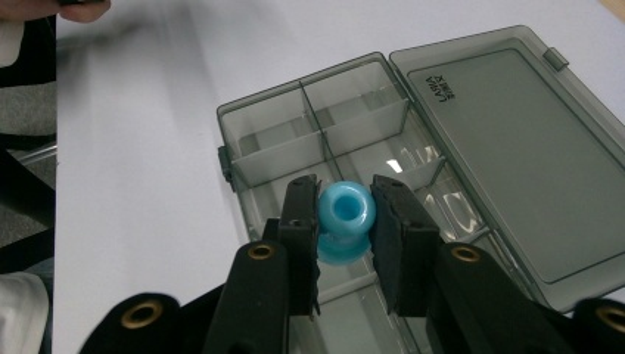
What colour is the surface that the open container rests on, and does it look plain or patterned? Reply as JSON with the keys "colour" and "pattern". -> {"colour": "white", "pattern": "plain"}
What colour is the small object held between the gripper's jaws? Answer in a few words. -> Light blue
quick q: the smoky grey plastic organiser box at pixel [354, 126] farther from cam than the spot at [115, 68]? -> nope
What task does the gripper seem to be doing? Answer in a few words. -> Moving a small object over a compartment box
